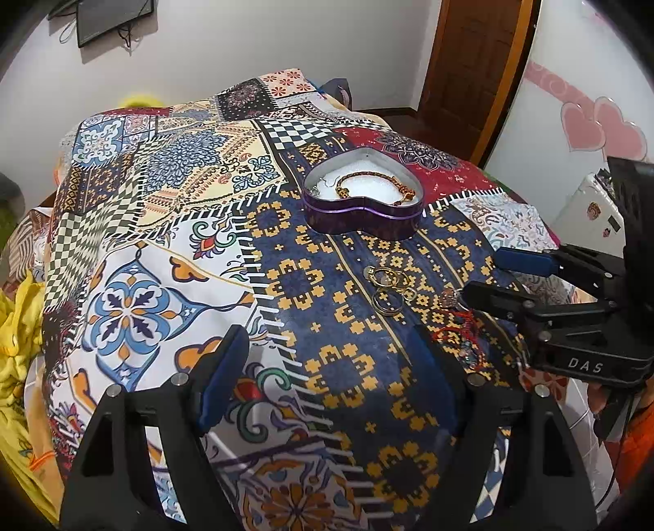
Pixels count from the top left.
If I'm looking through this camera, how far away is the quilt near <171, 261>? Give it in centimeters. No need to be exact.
18 cm
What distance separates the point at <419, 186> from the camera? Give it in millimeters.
192 mm
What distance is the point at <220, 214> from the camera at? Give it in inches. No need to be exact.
9 in
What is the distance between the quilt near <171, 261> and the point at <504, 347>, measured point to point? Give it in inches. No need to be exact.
10 in
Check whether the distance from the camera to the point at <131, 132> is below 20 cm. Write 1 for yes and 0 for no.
0
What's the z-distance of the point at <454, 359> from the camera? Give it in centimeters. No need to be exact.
8 cm
